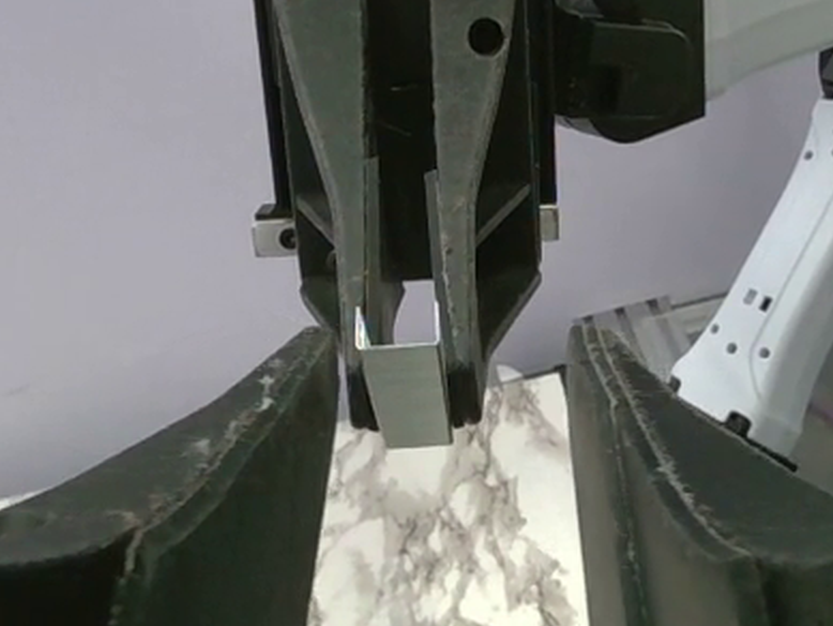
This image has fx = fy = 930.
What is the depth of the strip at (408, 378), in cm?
14.9
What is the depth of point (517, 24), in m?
0.209
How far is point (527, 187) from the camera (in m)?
0.222
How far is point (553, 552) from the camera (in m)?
0.623
